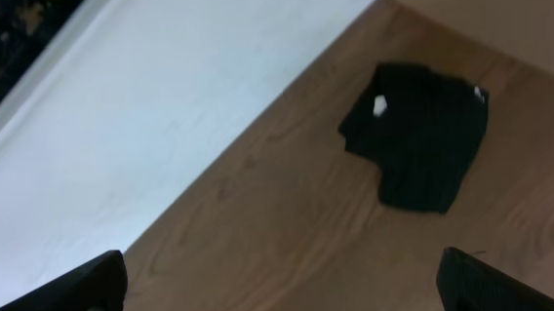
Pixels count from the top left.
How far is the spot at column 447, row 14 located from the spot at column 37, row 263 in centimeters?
96.0

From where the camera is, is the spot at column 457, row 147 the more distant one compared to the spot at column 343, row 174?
No.

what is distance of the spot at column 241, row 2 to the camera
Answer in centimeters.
54.6

